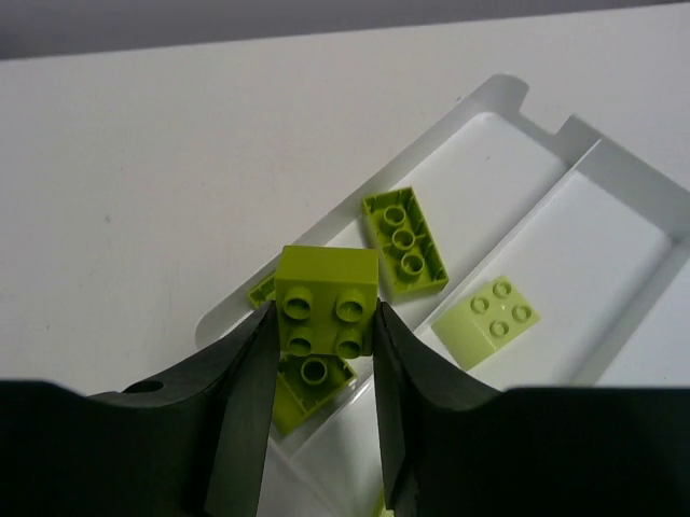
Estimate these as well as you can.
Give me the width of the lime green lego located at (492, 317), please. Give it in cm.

3.1

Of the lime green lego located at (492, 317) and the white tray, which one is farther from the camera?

white tray

